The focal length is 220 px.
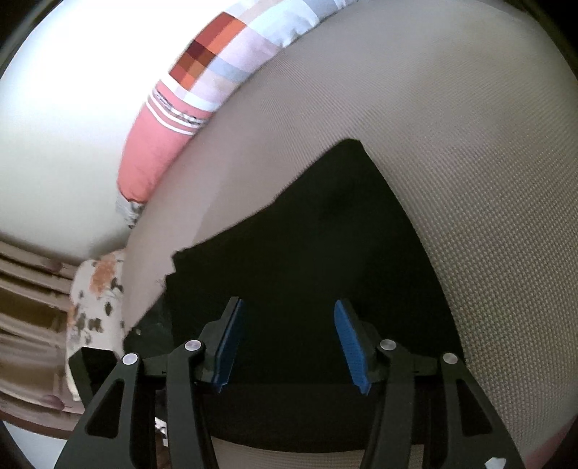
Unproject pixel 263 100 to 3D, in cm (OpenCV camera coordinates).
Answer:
(-3.7, -21.9, 28.3)

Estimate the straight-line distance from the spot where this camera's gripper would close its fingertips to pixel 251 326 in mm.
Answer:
55

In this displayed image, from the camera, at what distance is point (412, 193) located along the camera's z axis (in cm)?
12.5

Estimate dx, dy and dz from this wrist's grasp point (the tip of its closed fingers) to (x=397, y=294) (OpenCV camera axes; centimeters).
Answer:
(6.2, -0.8, -1.3)

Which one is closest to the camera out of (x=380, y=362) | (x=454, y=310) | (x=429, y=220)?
(x=380, y=362)

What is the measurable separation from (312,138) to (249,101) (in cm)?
20.1

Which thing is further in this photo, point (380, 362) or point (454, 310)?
point (454, 310)

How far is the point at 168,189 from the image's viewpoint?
44.6 cm

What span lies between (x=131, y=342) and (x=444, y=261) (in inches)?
18.99

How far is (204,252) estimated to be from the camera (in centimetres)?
23.8

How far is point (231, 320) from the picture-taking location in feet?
0.31

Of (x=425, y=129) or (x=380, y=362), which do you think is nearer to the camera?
(x=380, y=362)

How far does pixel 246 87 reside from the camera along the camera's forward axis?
0.34m

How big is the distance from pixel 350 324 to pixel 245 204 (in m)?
0.18

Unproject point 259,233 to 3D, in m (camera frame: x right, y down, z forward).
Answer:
(-0.024, -0.010, 0.187)

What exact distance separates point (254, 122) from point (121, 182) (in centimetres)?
48.8

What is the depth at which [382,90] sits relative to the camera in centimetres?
15.6

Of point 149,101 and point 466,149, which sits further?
point 149,101

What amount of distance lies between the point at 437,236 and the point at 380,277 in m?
0.04

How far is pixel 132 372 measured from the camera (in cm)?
5.5

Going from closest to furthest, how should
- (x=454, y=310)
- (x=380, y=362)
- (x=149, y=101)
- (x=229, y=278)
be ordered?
1. (x=380, y=362)
2. (x=454, y=310)
3. (x=229, y=278)
4. (x=149, y=101)

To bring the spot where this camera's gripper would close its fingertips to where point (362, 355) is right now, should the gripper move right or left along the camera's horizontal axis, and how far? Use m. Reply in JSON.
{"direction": "right", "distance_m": 0.026}

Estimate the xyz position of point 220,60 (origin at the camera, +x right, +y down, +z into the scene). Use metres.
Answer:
(-0.120, -0.330, 0.282)

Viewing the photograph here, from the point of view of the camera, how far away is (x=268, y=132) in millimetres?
246

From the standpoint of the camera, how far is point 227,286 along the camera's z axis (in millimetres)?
199

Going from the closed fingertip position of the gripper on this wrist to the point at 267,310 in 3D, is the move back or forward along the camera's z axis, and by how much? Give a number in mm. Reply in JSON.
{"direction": "forward", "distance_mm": 34}

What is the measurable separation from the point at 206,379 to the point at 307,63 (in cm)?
36.2
